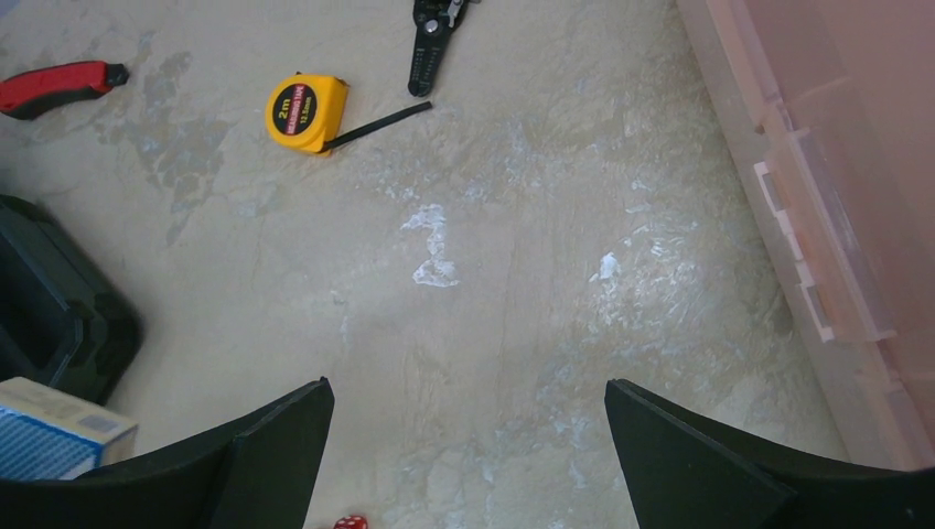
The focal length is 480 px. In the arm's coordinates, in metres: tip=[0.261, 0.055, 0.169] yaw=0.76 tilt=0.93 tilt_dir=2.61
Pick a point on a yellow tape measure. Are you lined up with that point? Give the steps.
Yellow tape measure: at (310, 96)
Where the gripper would land if lowered vertically: (560, 362)
Error right in the picture ≈ -0.169 m
Error up in the picture ≈ 0.191 m
Picture right, in the arm's axes = (cos(yaw), sin(yaw)) = (cos(0.76), sin(0.76)) = (0.725, 0.689)
Picture up, in the arm's axes = (-sin(yaw), cos(yaw)) = (-0.689, 0.725)
Move = error right × picture right + error up × picture up = -0.169 × (0.725, 0.689) + 0.191 × (-0.689, 0.725) = (-0.254, 0.022) m
Target = tip + move = (0.261, 0.055) + (-0.254, 0.022) = (0.007, 0.077) m
Length of the move = √((-0.254)² + 0.022²) = 0.255 m
Lined up (within 0.02 m)? 0.255 ≥ 0.02, so no
